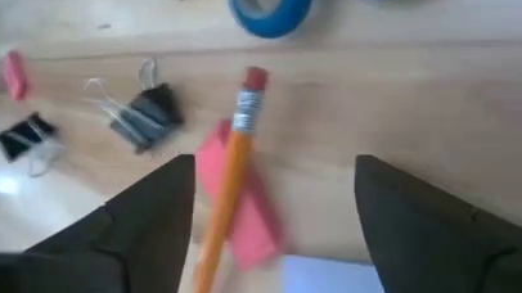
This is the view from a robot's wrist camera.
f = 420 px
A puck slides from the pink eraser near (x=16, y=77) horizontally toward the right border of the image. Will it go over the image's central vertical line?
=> Yes
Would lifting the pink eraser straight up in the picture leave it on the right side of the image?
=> No
